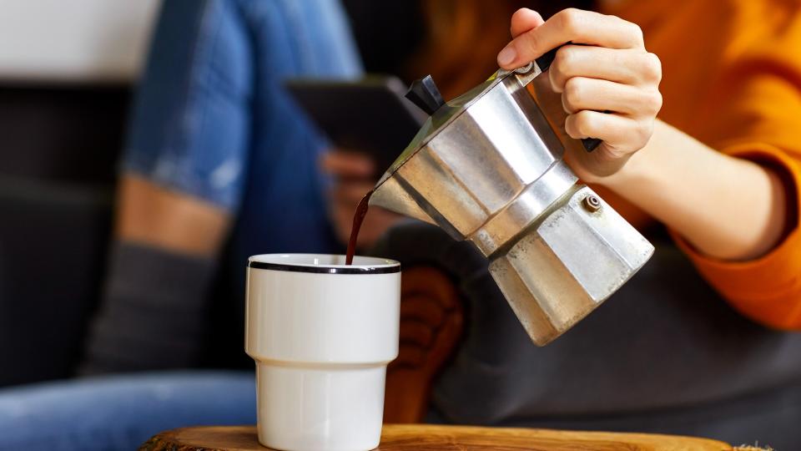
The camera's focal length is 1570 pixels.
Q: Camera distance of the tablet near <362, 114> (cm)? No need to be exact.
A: Relative to the camera, the tablet near <362, 114> sits at a depth of 130 centimeters.
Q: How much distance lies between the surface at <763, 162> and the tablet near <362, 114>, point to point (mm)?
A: The surface at <763, 162> and the tablet near <362, 114> are 359 millimeters apart.
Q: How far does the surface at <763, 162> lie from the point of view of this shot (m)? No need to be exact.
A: The camera sees the surface at <763, 162> at a depth of 1.08 meters.
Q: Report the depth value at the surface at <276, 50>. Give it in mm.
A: Looking through the camera, the surface at <276, 50> is about 1550 millimeters away.
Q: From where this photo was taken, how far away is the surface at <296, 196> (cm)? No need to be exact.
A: Seen from the camera, the surface at <296, 196> lies at a depth of 157 centimeters.
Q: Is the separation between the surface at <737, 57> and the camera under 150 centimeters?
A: yes
